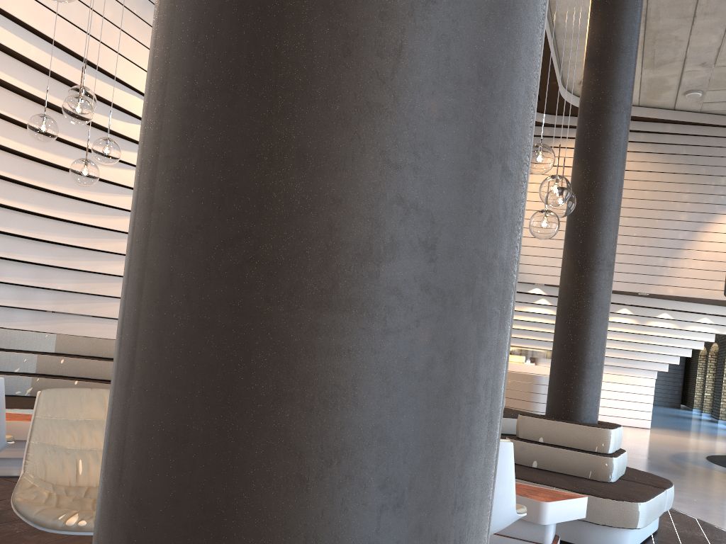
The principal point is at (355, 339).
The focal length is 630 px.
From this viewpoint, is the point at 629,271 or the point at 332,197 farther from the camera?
the point at 629,271

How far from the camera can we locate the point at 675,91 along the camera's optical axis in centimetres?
1097

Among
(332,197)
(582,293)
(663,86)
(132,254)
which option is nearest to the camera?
(332,197)

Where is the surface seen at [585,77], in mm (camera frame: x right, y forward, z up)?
(1721, 4673, 1961)

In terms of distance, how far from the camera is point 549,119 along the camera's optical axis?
12.1 meters

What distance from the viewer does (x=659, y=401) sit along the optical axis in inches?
1066

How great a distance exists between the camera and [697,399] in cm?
2444

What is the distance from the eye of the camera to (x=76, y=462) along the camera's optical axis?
2.63 metres

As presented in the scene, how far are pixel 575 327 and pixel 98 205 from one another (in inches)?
152

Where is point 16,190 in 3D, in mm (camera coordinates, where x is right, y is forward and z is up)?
(-2463, 4540, 1081)

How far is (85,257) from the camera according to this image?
5.09 m

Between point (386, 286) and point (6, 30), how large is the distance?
14.8 feet

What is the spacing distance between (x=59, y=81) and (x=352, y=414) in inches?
192

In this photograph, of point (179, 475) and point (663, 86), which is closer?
point (179, 475)

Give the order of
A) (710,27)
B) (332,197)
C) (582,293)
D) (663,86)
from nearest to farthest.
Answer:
1. (332,197)
2. (582,293)
3. (710,27)
4. (663,86)

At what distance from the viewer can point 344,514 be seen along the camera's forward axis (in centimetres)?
45

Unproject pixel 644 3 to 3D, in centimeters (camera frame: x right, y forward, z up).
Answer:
(392, 850, 457)

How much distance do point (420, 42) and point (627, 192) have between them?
13.0 m

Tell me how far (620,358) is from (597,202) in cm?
997

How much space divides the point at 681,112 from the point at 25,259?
11616 millimetres

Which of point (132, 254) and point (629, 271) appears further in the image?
point (629, 271)

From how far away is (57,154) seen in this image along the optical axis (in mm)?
4604

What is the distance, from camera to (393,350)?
1.49ft
